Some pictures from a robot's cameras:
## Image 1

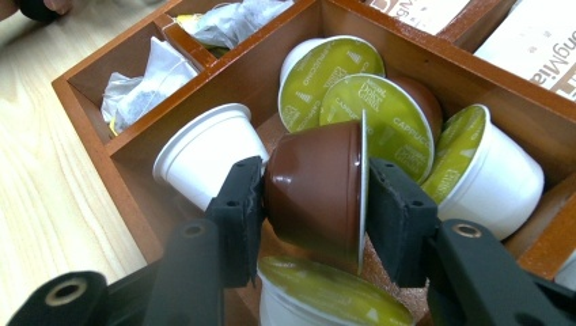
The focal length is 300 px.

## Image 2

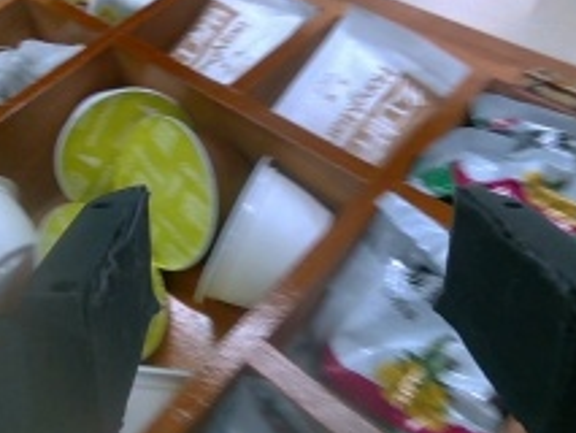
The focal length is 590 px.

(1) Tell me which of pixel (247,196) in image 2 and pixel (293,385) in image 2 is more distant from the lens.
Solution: Pixel (247,196) in image 2.
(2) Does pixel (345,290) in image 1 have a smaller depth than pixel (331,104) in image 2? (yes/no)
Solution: Yes.
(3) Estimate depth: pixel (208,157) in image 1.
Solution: 11.8 cm.
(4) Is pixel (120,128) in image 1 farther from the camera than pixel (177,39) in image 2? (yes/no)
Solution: No.
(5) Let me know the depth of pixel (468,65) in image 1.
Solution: 10.6 cm.
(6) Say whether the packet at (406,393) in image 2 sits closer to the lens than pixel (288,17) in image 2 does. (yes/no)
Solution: Yes.
